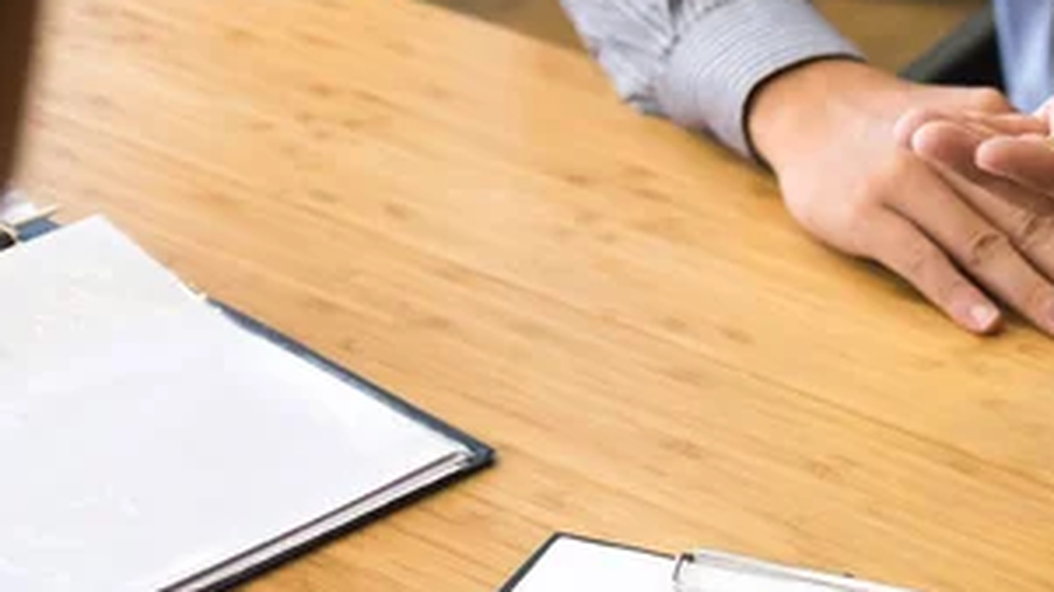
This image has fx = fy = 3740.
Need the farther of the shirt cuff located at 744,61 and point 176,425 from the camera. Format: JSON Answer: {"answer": "shirt cuff located at 744,61"}
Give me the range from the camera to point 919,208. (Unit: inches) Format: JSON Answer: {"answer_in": 63.4}
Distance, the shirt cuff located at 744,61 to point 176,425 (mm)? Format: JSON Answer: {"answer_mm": 369}
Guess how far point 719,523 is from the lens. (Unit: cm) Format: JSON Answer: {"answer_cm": 142.2}
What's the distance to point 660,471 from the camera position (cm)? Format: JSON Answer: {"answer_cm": 145.4}
